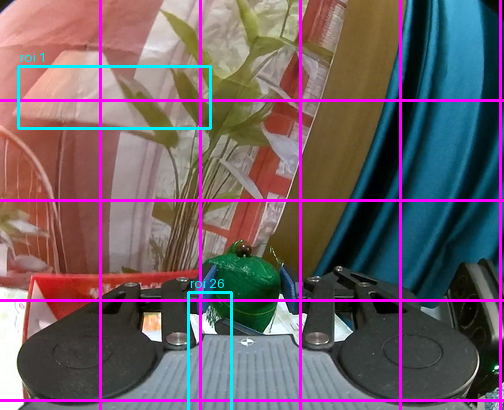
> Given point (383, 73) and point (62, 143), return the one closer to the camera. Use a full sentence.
Of point (383, 73) and point (62, 143), nearest the camera position is point (62, 143).
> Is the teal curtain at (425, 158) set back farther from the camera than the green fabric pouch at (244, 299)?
Yes
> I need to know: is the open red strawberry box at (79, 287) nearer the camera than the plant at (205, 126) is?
Yes
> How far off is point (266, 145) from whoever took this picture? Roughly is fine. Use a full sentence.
Point (266, 145) has a depth from the camera of 472 mm.
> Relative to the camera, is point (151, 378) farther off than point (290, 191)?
No
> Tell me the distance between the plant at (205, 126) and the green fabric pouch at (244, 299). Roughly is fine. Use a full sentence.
The distance of the plant at (205, 126) from the green fabric pouch at (244, 299) is about 351 mm.
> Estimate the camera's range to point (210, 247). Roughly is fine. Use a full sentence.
Looking through the camera, point (210, 247) is about 554 mm away.
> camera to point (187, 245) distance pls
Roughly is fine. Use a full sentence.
Point (187, 245) has a depth from the camera of 530 mm.
